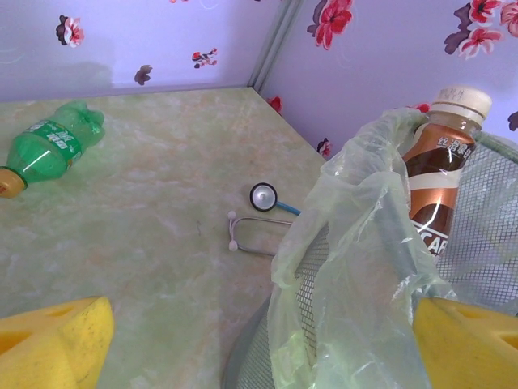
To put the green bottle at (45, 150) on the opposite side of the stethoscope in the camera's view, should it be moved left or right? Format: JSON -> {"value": "right"}
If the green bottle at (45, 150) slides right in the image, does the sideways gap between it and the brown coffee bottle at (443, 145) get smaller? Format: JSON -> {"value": "yes"}
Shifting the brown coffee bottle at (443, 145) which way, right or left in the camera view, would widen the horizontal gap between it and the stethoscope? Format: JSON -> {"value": "right"}
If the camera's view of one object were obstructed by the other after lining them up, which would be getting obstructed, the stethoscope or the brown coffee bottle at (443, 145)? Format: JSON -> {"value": "the stethoscope"}
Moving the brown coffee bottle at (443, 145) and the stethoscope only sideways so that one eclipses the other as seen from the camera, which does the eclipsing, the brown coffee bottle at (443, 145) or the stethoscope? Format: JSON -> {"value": "the brown coffee bottle"}
